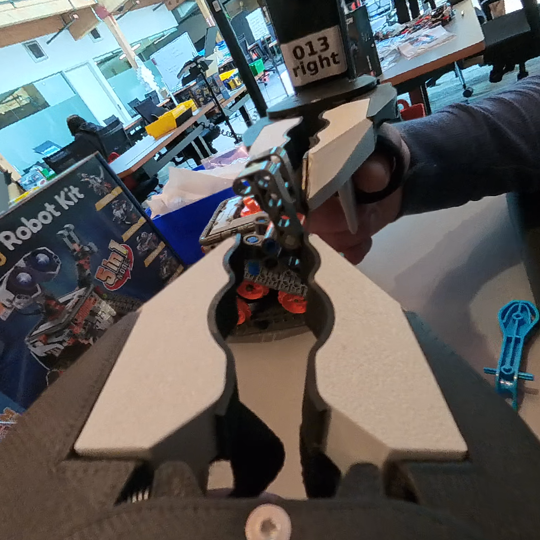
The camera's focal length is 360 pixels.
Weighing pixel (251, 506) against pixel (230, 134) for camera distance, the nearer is pixel (251, 506).
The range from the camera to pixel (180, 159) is 136in.
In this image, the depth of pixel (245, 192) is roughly 5in.
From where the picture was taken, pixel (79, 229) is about 16in away.
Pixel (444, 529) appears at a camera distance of 2in.
